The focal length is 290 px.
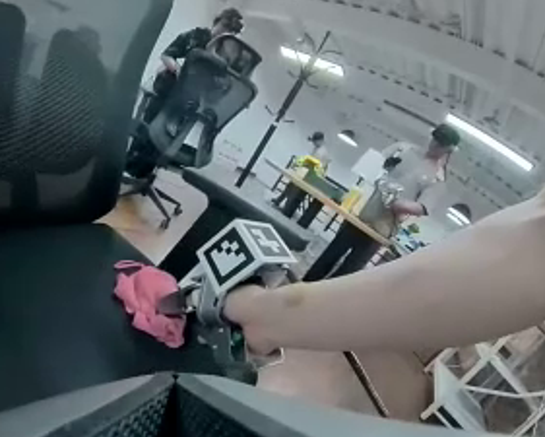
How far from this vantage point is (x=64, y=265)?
1.158 ft

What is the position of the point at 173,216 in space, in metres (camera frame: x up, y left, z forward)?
(0.020, 0.689, 1.996)

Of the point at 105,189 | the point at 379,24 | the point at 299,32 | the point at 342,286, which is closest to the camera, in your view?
the point at 342,286

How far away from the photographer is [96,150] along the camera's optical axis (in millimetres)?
432

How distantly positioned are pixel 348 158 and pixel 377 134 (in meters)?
0.61

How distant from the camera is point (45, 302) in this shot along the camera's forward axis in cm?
27.8

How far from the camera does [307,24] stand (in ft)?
12.20

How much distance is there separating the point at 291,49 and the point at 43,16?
451.7 cm

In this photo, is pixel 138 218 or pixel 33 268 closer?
pixel 33 268

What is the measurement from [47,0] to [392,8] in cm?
374.2

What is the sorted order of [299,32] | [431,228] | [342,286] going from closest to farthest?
1. [342,286]
2. [299,32]
3. [431,228]

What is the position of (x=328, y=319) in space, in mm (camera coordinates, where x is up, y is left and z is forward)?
(-88, -53, 262)

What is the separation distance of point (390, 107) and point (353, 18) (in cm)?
180.8

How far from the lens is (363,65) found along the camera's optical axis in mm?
4656

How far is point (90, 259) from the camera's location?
40.0 cm

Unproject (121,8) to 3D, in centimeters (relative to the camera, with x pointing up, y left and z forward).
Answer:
(36.0, 22.1, 38.9)

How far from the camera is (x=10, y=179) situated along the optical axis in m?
0.31

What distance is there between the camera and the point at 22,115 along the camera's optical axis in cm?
29.8

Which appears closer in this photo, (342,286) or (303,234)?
(342,286)

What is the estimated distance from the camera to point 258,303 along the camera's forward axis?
0.29 m

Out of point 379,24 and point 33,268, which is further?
point 379,24

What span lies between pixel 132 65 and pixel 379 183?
1.53 meters

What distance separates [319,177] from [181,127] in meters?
0.86
